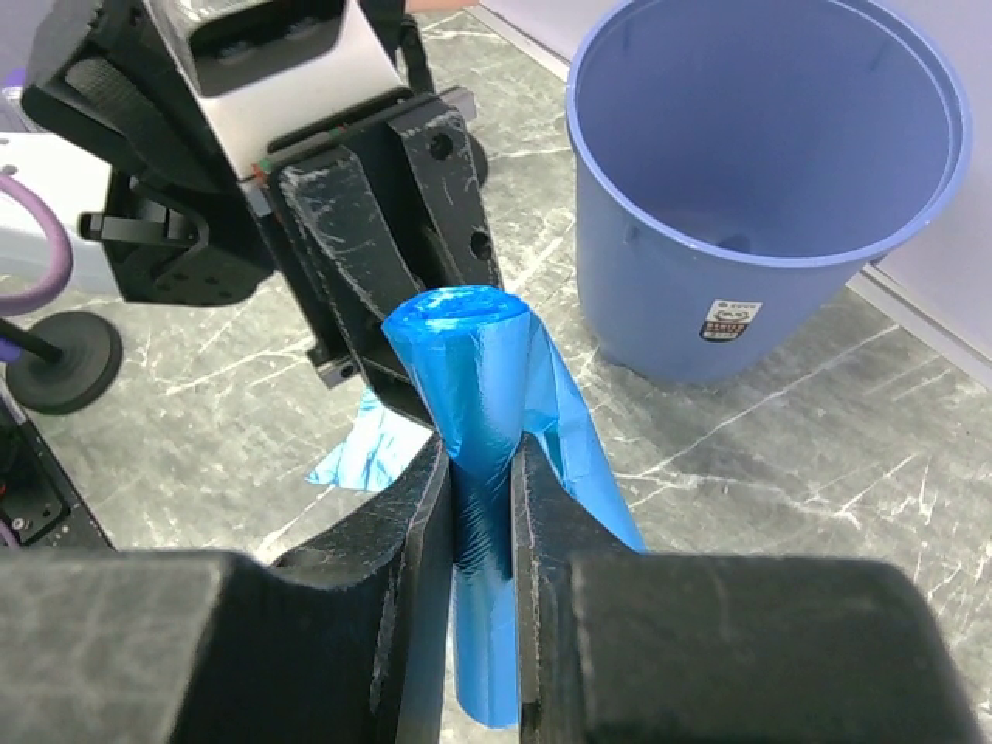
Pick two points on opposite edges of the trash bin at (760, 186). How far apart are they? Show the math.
Physical size: about 21.9 cm
Opposite edges: (577, 192), (954, 192)
Apparent size = 954 - 577 = 377 px
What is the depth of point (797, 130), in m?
0.495
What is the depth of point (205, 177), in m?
0.235
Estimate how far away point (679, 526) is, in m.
0.548
